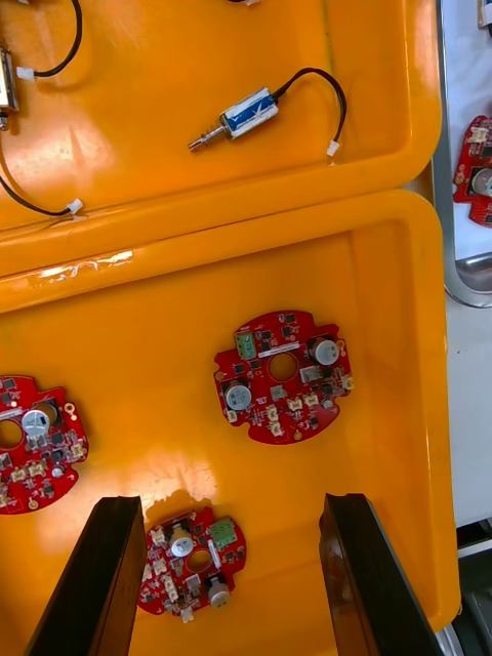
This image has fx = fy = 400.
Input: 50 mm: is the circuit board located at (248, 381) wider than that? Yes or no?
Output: Yes
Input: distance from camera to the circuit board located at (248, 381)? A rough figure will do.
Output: 268 mm
